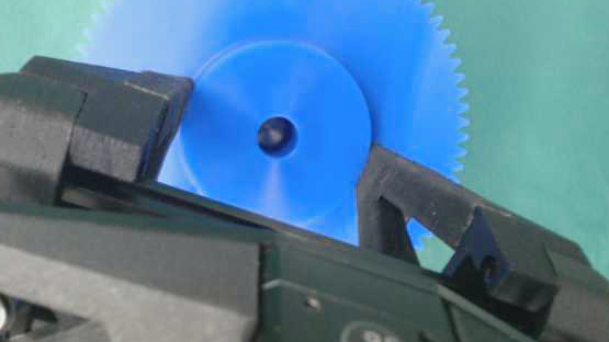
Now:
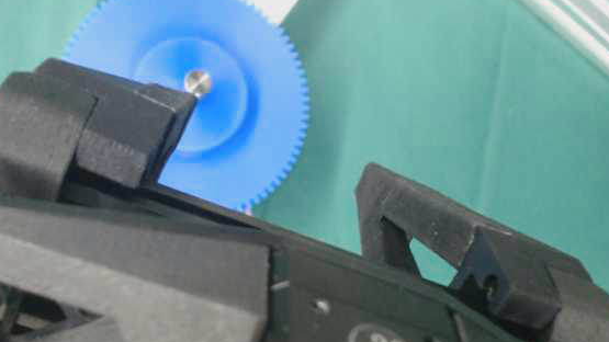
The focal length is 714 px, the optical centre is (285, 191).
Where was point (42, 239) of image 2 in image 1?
moved
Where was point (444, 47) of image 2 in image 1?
out of view
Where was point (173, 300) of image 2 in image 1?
moved
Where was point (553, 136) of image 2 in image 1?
out of view
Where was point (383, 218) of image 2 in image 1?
moved
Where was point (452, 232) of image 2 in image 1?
moved
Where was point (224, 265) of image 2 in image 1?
moved
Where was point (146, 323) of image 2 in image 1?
moved
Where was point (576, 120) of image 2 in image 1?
out of view
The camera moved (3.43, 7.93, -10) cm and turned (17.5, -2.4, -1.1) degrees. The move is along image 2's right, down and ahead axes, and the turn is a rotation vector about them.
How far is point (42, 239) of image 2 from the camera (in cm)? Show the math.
In image 1: it moved, so can't triangulate
Depth ≈ 9.2 cm
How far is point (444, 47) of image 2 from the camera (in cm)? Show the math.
In image 1: out of view, so can't triangulate
Depth ≈ 39.2 cm
